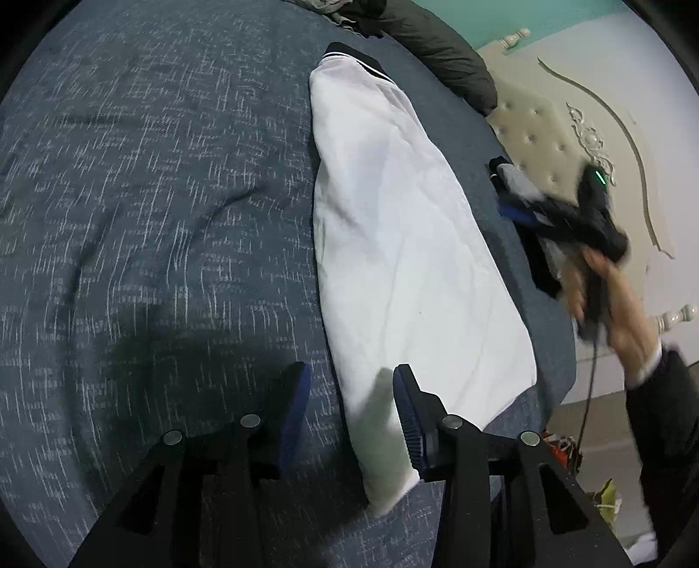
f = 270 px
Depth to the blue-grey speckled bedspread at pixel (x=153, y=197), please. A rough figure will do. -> 9 cm
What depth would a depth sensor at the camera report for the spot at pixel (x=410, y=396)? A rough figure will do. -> 9 cm
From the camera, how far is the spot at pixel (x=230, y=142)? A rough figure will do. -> 13 cm
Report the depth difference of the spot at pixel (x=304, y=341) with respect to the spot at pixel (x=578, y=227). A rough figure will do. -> -9 cm
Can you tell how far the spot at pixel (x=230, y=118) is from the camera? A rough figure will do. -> 13 cm
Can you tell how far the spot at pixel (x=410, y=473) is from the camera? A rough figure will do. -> 12 cm
